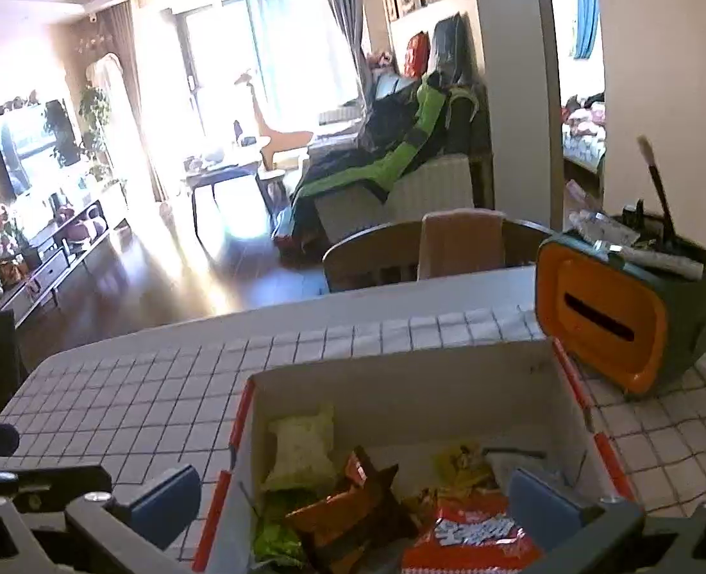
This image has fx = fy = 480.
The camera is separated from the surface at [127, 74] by 13.2 feet.
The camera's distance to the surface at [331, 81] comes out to 14.6 feet.
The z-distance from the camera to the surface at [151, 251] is 11.9 feet.
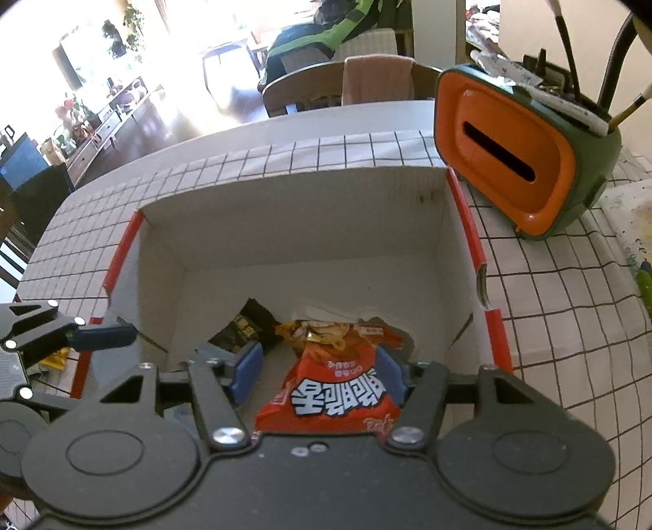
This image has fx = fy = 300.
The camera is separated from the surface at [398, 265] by 0.9 feet.
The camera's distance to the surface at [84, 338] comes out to 0.5 feet.
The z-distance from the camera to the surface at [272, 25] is 9.8 feet.
